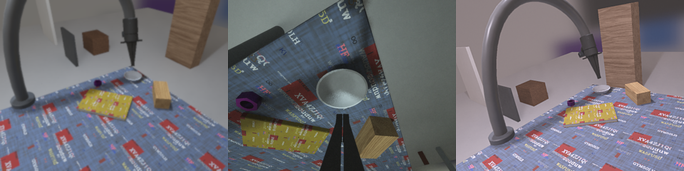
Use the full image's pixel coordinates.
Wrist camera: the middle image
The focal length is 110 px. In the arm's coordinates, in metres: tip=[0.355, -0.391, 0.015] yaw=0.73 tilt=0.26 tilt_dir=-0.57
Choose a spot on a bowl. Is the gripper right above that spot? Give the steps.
Bowl: at (342, 88)
Going straight down, the gripper lands at: (340, 85)
Error right in the picture ~ 0.003 m
Error up in the picture ~ -0.008 m
Picture right, in the arm's axes = (cos(yaw), sin(yaw)) = (cos(0.73), sin(0.73)) = (0.745, 0.667)
Picture up, in the arm's axes = (-sin(yaw), cos(yaw)) = (-0.667, 0.745)
Move = error right * picture right + error up * picture up = 0.003 * (0.745, 0.667) + (-0.008) * (-0.667, 0.745) = (0.008, -0.004) m
New position = tip + move = (0.355, -0.391) + (0.008, -0.004) = (0.363, -0.395) m
Length of the move = sqrt(0.008**2 + (-0.004)**2) = 0.009 m
Lined up (within 0.02 m)? 0.009 < 0.02, so yes
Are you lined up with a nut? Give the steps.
Nut: at (250, 98)
Going straight down, the gripper lands at: (340, 85)
Error right in the picture ~ -0.156 m
Error up in the picture ~ -0.014 m
Picture right, in the arm's axes = (cos(yaw), sin(yaw)) = (cos(0.73), sin(0.73)) = (0.745, 0.667)
Picture up, in the arm's axes = (-sin(yaw), cos(yaw)) = (-0.667, 0.745)
Move = error right * picture right + error up * picture up = -0.156 * (0.745, 0.667) + (-0.014) * (-0.667, 0.745) = (-0.107, -0.114) m
New position = tip + move = (0.355, -0.391) + (-0.107, -0.114) = (0.248, -0.505) m
Length of the move = sqrt((-0.107)**2 + (-0.114)**2) = 0.156 m
Lined up (within 0.02 m)? 0.156 >= 0.02, so no
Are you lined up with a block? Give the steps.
Block: at (375, 137)
Going straight down, the gripper lands at: (340, 85)
Error right in the picture ~ 0.070 m
Error up in the picture ~ -0.104 m
Picture right, in the arm's axes = (cos(yaw), sin(yaw)) = (cos(0.73), sin(0.73)) = (0.745, 0.667)
Picture up, in the arm's axes = (-sin(yaw), cos(yaw)) = (-0.667, 0.745)
Move = error right * picture right + error up * picture up = 0.070 * (0.745, 0.667) + (-0.104) * (-0.667, 0.745) = (0.122, -0.031) m
New position = tip + move = (0.355, -0.391) + (0.122, -0.031) = (0.477, -0.422) m
Length of the move = sqrt(0.122**2 + (-0.031)**2) = 0.126 m
Lined up (within 0.02 m)? 0.126 >= 0.02, so no
